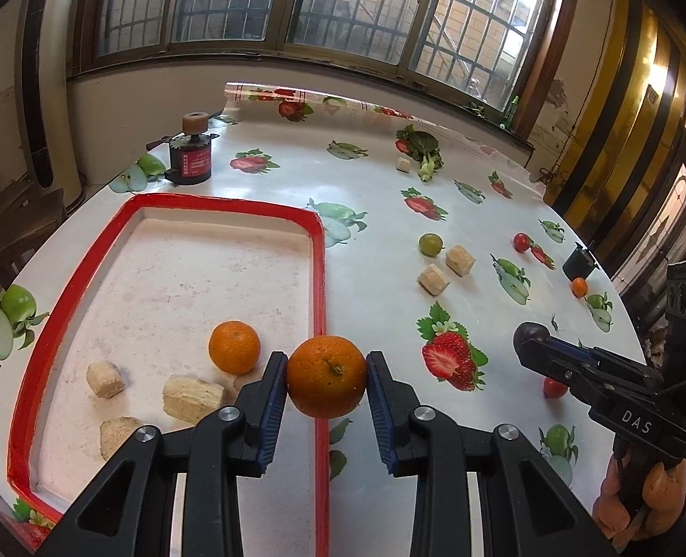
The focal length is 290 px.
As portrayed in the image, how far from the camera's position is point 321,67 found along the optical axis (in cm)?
102.1

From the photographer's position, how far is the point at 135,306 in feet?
0.596

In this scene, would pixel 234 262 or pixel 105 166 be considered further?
pixel 105 166

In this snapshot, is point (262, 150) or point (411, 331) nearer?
point (411, 331)

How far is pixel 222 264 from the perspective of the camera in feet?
0.772

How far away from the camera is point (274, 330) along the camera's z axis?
206 millimetres

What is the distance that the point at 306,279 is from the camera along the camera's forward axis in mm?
250

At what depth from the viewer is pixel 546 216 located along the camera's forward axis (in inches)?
23.82

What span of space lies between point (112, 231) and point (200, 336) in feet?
0.469

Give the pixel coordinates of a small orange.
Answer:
(579, 287)

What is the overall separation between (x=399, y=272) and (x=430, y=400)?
13.6cm

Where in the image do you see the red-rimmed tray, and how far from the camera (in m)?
(319, 279), 0.223 m

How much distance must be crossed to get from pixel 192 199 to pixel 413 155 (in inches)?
18.91

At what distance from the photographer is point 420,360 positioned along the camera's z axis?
0.223 m

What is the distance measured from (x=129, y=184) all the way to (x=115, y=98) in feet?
5.134

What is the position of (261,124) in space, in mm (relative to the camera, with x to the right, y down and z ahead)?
(-164, -322, 512)

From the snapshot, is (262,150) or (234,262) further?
(262,150)

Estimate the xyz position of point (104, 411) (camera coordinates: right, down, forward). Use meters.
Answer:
(-0.154, 0.087, 0.122)

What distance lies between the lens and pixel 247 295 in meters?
0.221
